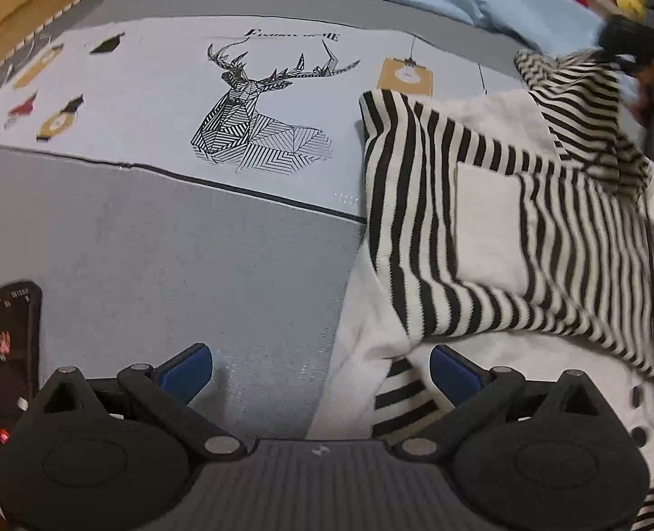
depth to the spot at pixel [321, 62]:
0.334 meters
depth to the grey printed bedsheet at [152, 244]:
0.225 meters
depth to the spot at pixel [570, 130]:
0.262 meters
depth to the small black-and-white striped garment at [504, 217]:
0.227 meters
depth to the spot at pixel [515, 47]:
0.431 meters
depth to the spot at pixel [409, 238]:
0.203 meters
